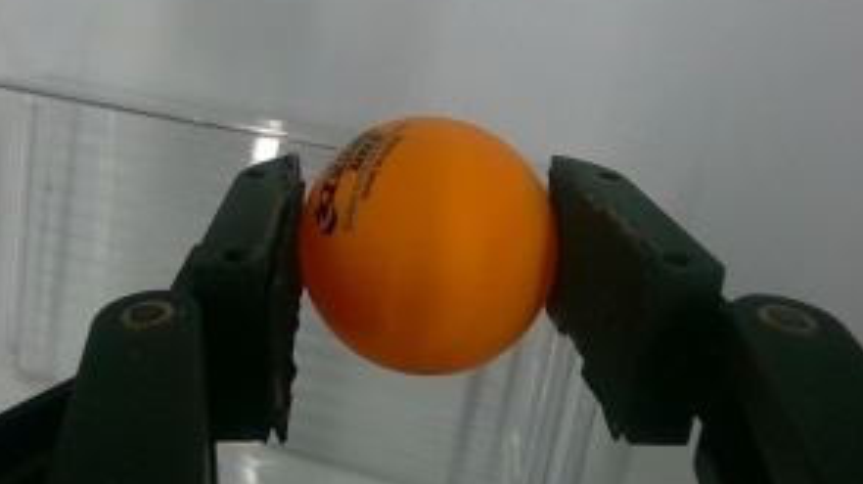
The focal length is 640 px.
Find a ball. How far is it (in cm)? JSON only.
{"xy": [427, 244], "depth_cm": 7.5}
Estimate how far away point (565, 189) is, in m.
0.089
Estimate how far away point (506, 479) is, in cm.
27.7
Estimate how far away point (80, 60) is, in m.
0.292
